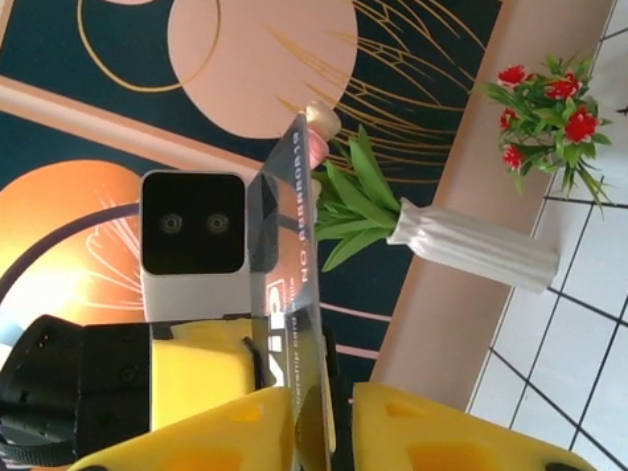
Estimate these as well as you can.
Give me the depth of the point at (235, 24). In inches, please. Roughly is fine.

27 in.

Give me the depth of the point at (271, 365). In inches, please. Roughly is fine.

4 in.

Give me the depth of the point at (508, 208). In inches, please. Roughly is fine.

28 in.

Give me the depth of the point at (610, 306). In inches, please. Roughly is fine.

18 in.

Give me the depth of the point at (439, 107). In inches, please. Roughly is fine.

28 in.

